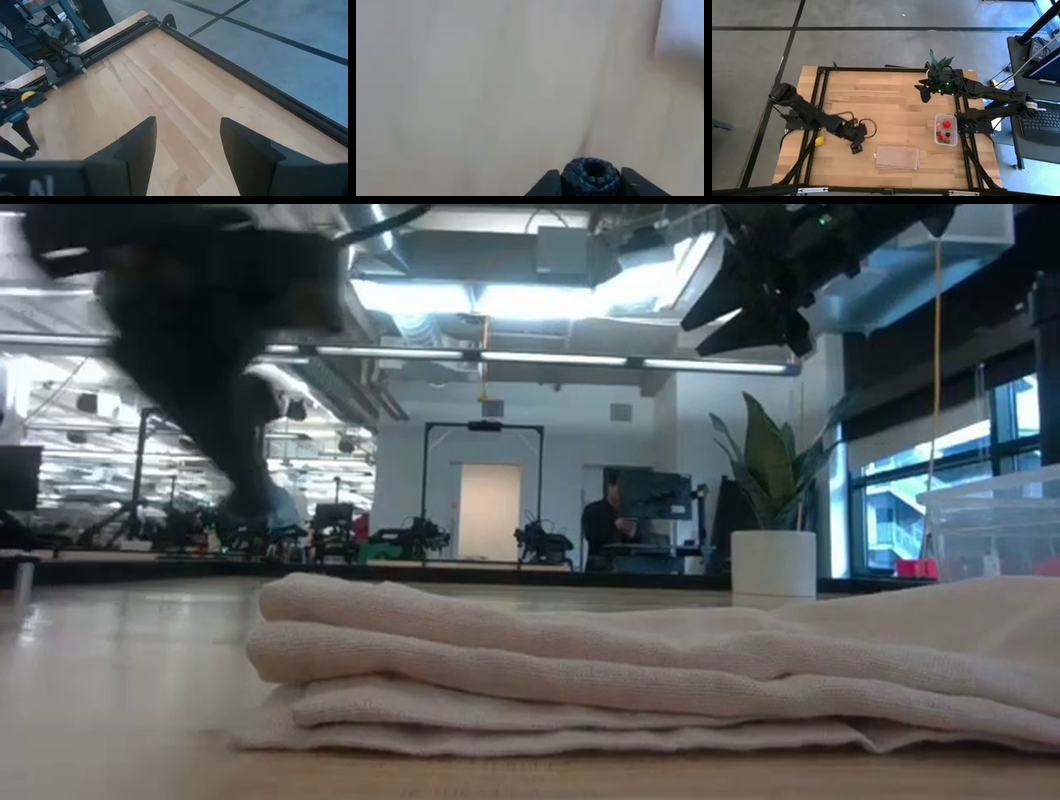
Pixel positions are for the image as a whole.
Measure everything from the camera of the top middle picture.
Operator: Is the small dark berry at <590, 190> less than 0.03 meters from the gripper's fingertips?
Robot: Yes
